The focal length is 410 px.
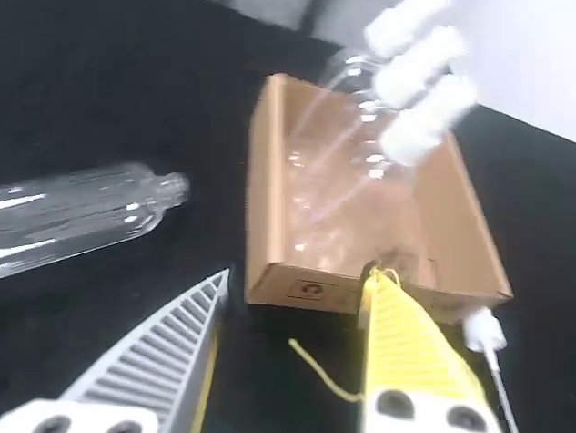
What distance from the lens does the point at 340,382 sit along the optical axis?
244mm

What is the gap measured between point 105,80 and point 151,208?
0.133 m

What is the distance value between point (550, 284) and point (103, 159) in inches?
14.29

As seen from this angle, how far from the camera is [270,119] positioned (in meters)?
0.271

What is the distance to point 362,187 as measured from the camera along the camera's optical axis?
1.105 feet

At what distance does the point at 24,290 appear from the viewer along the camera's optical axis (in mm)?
207

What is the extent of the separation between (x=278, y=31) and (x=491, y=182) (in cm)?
25.7

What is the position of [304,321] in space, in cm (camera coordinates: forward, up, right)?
(25.6, -6.4, 1.0)

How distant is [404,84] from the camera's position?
0.222m

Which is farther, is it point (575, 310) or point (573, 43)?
point (573, 43)

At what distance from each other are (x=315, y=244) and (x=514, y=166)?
0.268m

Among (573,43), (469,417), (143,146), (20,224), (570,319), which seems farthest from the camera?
(573,43)

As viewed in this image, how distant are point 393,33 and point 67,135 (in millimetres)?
210

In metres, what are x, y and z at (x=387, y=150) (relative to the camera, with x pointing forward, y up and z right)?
(0.206, 0.033, 0.049)

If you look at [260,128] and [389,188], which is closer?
[260,128]

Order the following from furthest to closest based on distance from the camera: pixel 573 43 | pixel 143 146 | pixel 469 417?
pixel 573 43, pixel 143 146, pixel 469 417

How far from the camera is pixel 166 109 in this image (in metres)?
0.305

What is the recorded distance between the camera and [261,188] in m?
0.256

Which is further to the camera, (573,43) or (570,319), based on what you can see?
(573,43)

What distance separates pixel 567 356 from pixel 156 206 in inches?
12.47

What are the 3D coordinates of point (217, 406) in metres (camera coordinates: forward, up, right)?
(0.213, -0.097, -0.036)

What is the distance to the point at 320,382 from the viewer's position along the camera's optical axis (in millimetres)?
240

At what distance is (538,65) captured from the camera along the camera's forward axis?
0.547m
